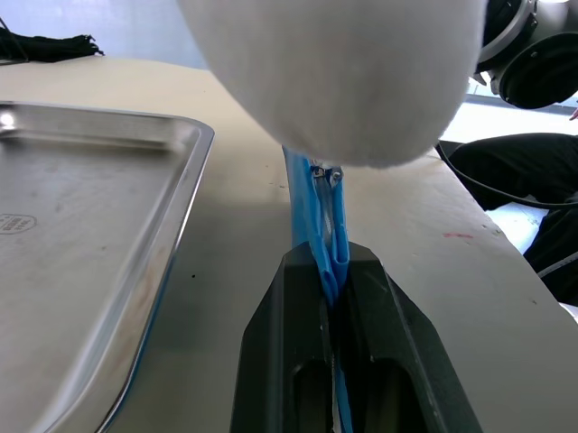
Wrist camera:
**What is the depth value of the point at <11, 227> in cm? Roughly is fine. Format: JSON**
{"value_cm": 21}

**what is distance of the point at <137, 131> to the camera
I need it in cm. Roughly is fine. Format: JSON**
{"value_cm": 32}

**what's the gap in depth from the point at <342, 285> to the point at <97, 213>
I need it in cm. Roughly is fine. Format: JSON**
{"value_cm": 15}

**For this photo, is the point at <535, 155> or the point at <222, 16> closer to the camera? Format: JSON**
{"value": "point at <222, 16>"}

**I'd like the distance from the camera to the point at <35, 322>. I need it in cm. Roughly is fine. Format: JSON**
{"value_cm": 15}

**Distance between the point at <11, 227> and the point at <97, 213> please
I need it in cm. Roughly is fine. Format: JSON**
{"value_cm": 5}

